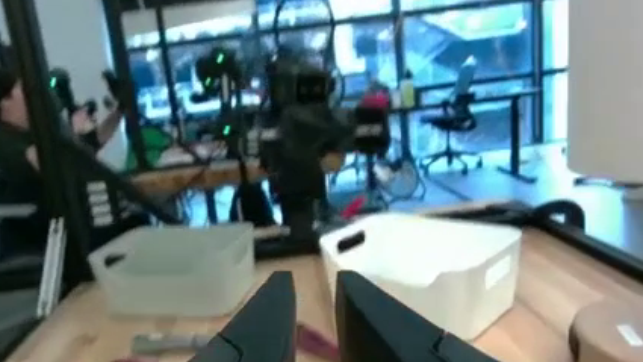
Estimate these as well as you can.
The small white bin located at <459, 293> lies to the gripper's right.
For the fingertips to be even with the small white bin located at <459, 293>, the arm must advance thirty-one centimetres.
